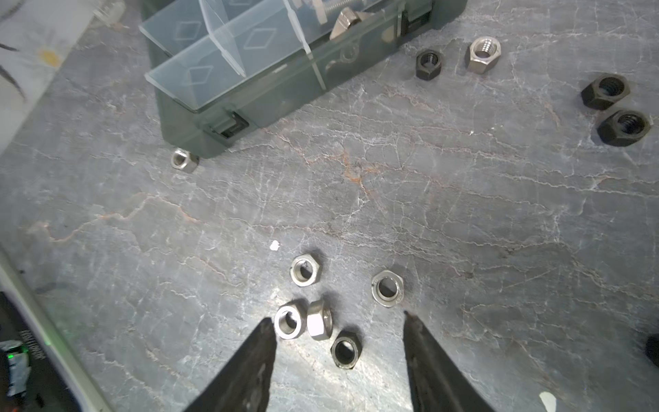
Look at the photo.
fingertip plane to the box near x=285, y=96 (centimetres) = 16.8
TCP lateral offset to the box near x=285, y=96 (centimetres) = 4.5 left
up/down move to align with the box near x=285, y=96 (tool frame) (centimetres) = 6.9 up
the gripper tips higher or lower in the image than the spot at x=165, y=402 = higher
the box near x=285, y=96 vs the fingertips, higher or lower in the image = higher
